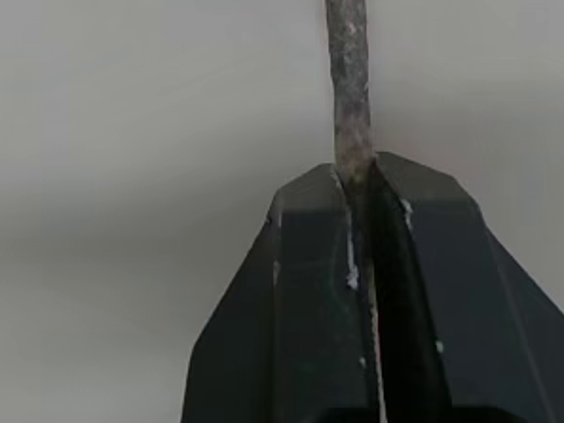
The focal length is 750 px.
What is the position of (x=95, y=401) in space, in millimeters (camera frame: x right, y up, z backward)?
(-24, -24, -100)

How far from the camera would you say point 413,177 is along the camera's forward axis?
88 mm

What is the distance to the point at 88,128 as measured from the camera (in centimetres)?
10.3

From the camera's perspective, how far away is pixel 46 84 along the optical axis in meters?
0.10

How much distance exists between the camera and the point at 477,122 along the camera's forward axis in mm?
100

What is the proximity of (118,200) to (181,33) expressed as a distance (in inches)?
0.97

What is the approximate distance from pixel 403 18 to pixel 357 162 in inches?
0.84

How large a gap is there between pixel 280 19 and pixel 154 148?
0.03 metres

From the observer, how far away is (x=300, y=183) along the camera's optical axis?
9.1cm

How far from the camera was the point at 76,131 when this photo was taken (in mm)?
103

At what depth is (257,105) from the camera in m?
0.10

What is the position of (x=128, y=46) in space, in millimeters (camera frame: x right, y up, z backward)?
(-22, 23, -103)

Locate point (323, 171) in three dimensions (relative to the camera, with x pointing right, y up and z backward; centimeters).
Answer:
(0.5, 0.5, -9.5)

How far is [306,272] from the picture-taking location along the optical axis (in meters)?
0.07

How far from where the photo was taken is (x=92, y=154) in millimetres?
103
